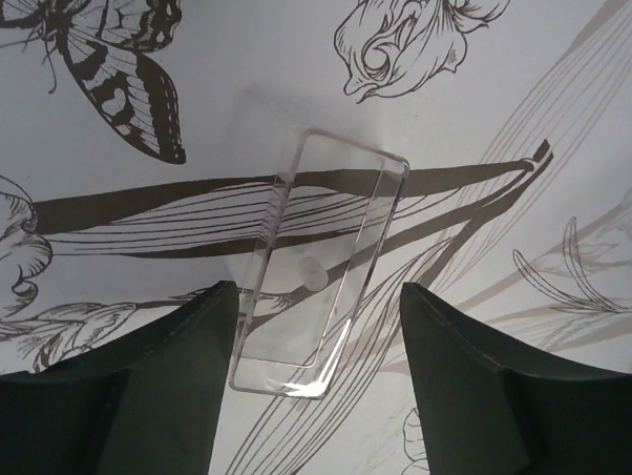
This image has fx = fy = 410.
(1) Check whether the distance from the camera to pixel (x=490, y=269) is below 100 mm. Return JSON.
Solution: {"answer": false}
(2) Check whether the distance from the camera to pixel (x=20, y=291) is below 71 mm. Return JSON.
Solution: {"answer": false}
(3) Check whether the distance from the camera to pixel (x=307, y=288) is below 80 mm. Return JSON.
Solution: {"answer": false}
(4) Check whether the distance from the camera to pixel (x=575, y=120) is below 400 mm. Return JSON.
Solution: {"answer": true}
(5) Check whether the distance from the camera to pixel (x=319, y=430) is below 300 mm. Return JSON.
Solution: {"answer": true}
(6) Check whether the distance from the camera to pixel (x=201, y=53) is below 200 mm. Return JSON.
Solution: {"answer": true}
